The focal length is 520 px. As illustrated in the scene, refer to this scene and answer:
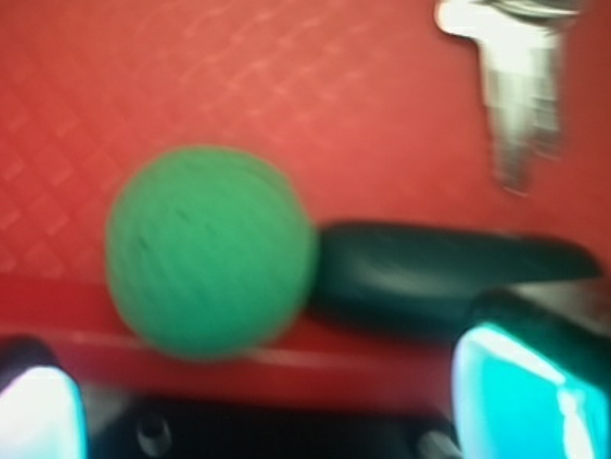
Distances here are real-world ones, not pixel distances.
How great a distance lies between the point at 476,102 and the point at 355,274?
5.6cm

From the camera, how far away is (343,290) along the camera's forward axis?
107 mm

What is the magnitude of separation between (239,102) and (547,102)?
0.077 m

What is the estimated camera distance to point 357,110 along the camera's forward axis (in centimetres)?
12.4

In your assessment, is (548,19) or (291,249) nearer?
(291,249)

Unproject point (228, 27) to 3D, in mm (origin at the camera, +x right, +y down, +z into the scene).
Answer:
(-18, -48, 120)

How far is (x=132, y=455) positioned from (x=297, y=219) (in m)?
0.059

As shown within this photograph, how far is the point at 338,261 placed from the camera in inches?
4.22

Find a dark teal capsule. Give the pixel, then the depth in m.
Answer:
(450, 274), 0.108 m

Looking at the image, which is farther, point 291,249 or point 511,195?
point 511,195

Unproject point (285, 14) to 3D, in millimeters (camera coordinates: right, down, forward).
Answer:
(-5, -52, 121)

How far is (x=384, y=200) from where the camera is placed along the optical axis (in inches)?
4.96

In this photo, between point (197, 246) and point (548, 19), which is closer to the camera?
point (197, 246)

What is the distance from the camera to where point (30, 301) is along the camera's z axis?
0.110m

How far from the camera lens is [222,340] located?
0.297 feet

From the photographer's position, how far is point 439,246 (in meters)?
0.110

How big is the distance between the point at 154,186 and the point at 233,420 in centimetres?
5.1

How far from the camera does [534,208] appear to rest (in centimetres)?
13.1
